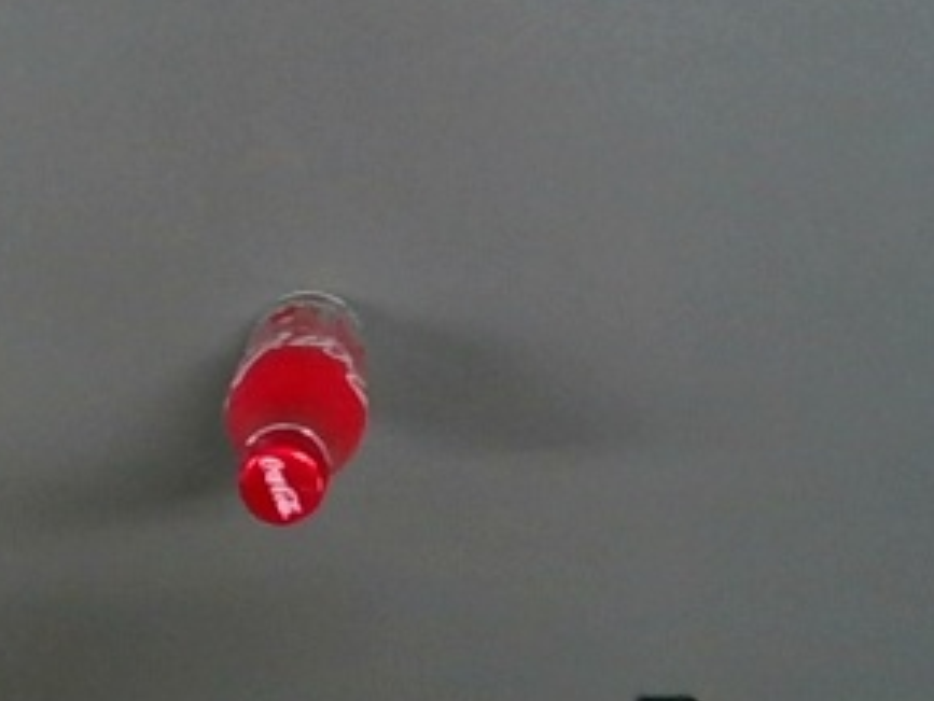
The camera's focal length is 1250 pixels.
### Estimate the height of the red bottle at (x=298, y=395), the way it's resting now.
19.4 cm

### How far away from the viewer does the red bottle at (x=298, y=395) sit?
43.4 cm

